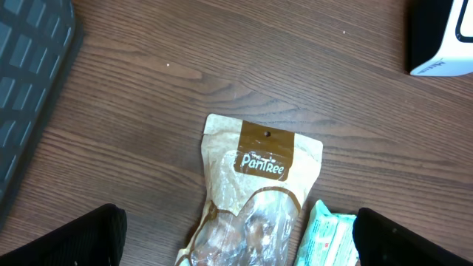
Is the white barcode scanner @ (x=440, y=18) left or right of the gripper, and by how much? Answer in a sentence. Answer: To be in line with the white barcode scanner @ (x=440, y=18), the fingertips should slide 23.9 cm to the right.
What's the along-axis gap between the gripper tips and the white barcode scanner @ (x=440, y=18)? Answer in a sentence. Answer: The fingertips would come level with the white barcode scanner @ (x=440, y=18) after a forward move of 24.0 cm.
